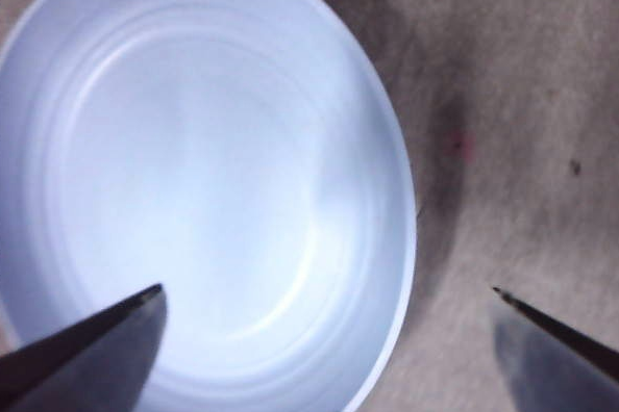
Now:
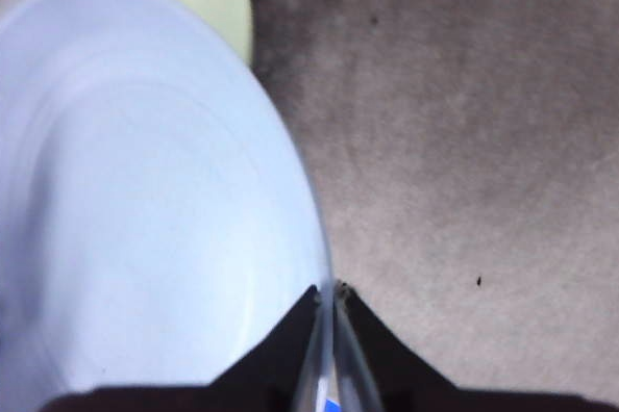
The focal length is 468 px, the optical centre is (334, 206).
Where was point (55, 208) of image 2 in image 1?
out of view
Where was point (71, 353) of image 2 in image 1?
out of view
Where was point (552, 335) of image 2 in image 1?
out of view
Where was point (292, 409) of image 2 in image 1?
on the gripper
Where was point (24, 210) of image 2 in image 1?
out of view
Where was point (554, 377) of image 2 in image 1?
out of view
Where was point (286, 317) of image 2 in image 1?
on the gripper
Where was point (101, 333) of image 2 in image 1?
out of view
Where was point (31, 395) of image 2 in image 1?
out of view
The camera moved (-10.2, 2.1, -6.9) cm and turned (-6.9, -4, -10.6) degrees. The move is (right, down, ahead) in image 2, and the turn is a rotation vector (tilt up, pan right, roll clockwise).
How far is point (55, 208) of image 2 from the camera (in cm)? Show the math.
Match in image 1: out of view, so can't triangulate
Depth ≈ 19.6 cm
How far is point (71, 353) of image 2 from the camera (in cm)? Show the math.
Match in image 1: out of view, so can't triangulate
Depth ≈ 20.0 cm
